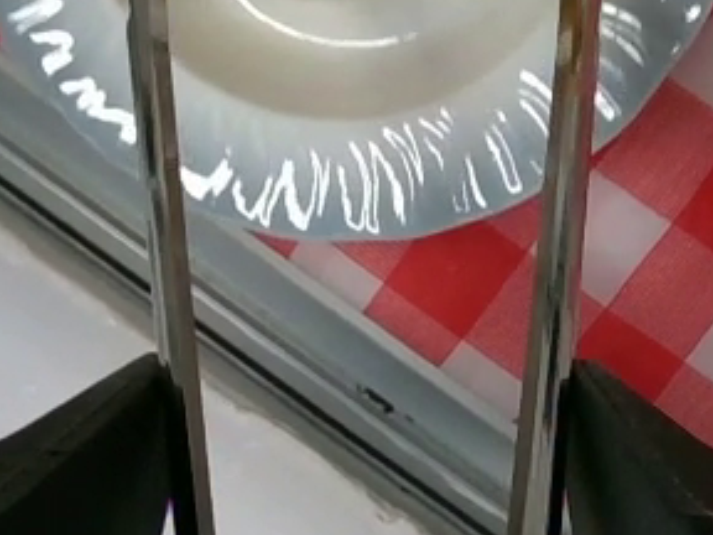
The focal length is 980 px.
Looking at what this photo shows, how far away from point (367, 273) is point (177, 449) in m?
0.154

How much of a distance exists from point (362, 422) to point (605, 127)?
0.140m

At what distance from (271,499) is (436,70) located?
0.532ft

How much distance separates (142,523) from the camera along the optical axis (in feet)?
0.430

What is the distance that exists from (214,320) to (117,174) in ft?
0.190

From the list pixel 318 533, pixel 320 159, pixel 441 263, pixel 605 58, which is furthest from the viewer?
pixel 318 533

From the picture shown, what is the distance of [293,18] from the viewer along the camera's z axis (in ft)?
0.910

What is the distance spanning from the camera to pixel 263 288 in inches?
12.65

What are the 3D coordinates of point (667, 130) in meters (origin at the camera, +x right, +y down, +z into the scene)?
(0.087, -0.038, 0.266)

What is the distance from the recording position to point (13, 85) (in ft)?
1.054

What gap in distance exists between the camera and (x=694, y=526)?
3.20 inches

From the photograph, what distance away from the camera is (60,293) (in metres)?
0.337

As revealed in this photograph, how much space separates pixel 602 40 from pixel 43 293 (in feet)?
0.679

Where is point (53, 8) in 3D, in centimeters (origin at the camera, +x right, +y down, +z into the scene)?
(-8.3, -7.1, 26.8)

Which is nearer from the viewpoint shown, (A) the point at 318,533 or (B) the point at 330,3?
(B) the point at 330,3

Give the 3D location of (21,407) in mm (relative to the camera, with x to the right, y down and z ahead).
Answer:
(-121, 50, 358)

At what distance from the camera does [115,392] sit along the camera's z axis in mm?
128

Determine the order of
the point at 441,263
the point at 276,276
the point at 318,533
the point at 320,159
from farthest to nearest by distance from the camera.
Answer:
the point at 318,533 → the point at 276,276 → the point at 441,263 → the point at 320,159

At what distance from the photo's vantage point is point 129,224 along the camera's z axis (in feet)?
1.089

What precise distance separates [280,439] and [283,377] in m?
0.021

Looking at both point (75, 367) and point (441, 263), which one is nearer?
point (441, 263)

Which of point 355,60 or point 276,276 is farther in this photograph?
point 276,276

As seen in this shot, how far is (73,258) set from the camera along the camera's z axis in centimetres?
33.7
